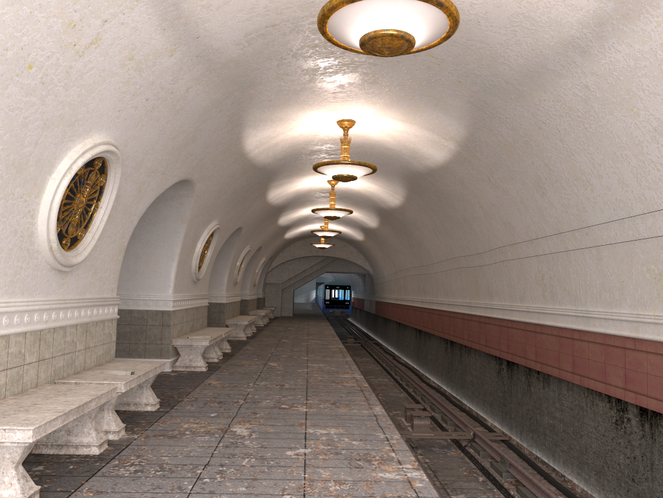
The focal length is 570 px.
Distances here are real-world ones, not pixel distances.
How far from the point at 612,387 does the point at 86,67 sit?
604 cm

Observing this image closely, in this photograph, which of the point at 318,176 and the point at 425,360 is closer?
the point at 318,176

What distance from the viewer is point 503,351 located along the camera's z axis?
987 cm

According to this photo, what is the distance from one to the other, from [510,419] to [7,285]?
26.7 feet

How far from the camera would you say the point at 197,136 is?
698 cm

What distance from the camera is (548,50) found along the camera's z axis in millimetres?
5173

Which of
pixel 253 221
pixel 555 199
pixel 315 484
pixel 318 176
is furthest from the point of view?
pixel 253 221

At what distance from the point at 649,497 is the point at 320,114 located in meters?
6.24

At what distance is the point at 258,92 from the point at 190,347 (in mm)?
4533

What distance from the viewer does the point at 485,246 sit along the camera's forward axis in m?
10.3

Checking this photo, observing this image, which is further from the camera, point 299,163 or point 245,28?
point 299,163

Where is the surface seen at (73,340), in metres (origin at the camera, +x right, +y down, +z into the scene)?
(-2.44, 0.86, 5.43)

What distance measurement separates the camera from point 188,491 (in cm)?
382

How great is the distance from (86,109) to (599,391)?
6.07m

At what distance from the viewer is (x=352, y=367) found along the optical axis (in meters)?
10.4

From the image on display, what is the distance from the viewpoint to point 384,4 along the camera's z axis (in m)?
3.73

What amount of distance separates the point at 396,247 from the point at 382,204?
385 centimetres

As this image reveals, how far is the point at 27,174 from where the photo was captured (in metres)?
4.15

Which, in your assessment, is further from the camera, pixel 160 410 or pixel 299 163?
pixel 299 163

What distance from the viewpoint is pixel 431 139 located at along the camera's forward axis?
8.80 m

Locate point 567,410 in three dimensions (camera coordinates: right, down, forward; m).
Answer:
(3.13, 2.13, 7.61)

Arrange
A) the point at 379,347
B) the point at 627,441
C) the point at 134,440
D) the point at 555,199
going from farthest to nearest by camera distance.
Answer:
the point at 379,347, the point at 555,199, the point at 627,441, the point at 134,440

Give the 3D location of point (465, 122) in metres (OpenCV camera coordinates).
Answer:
(1.76, -1.67, 7.56)
